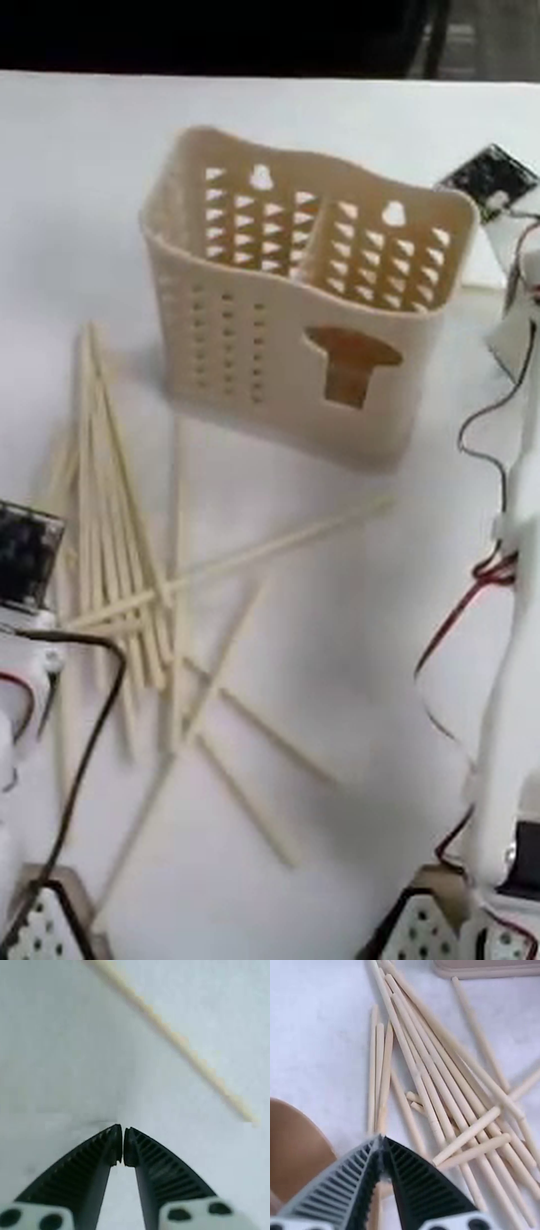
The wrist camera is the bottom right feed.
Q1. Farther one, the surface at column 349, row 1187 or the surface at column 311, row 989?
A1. the surface at column 311, row 989

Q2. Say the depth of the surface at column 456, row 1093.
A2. approximately 6.2 inches

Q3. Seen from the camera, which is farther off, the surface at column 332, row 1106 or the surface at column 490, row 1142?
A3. the surface at column 332, row 1106

